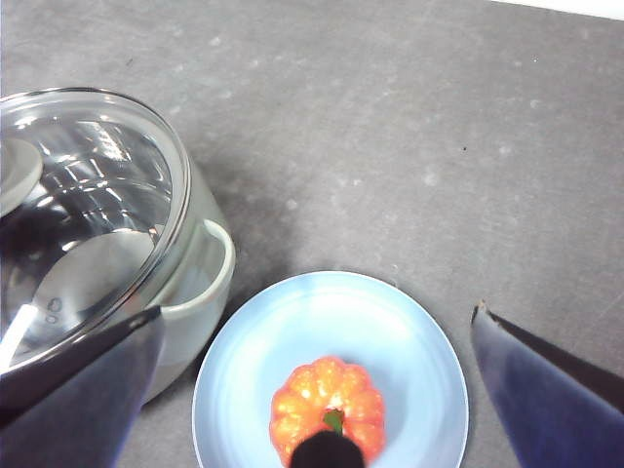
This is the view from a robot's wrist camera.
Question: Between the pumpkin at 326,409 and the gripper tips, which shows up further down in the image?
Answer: the pumpkin at 326,409

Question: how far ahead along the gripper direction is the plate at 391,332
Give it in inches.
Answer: around 7.5 inches

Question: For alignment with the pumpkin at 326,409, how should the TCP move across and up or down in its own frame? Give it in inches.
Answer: right 0.2 inches and down 5.4 inches

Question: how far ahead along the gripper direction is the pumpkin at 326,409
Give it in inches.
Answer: around 4.2 inches

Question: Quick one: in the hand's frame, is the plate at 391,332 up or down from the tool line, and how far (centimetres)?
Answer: down 13.4 centimetres

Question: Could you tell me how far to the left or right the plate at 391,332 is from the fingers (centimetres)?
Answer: right 5.9 centimetres

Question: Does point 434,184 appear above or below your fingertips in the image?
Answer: above

